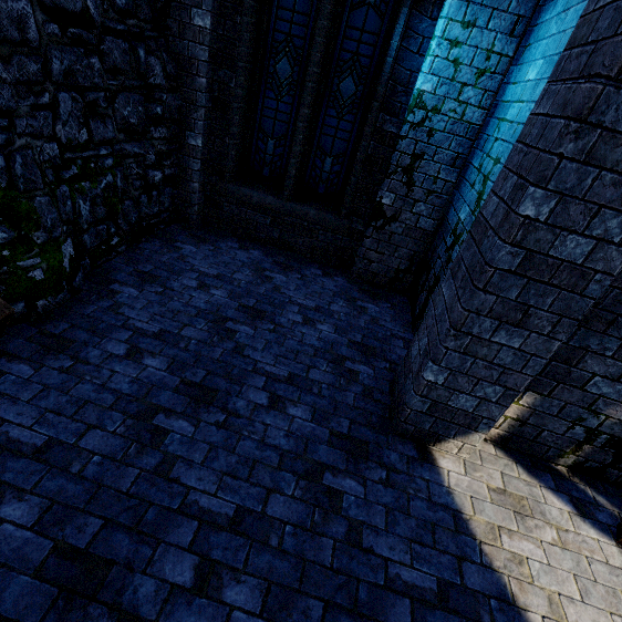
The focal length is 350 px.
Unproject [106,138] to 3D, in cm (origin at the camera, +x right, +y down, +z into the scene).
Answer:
(-246, -208, 422)

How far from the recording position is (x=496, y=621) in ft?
7.88

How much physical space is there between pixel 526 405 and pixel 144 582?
3360mm

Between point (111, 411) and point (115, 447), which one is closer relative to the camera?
point (115, 447)

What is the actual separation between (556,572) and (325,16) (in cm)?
627

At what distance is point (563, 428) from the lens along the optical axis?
11.3 feet

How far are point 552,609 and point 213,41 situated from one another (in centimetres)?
700

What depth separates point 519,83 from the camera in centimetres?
400

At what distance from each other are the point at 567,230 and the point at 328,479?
8.23ft

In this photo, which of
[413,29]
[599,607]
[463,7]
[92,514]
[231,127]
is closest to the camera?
[92,514]

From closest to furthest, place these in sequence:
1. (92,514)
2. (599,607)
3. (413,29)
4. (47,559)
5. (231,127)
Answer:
(47,559), (92,514), (599,607), (413,29), (231,127)

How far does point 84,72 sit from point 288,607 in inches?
202

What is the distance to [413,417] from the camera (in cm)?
335

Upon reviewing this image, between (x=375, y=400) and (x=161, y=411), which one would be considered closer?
(x=161, y=411)

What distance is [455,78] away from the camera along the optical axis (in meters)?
4.39

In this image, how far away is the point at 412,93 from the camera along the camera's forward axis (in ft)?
15.7

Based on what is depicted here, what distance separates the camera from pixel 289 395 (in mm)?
3573

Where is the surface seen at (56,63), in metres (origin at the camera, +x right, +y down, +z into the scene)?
(-2.41, -2.34, 3.30)

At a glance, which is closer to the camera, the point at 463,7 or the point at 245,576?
the point at 245,576

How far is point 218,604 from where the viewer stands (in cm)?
211

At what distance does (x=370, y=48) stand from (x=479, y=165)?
2293 mm

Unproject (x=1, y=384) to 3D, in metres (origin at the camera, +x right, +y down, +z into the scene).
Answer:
(-2.55, 0.60, 2.90)

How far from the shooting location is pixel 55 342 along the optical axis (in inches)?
133
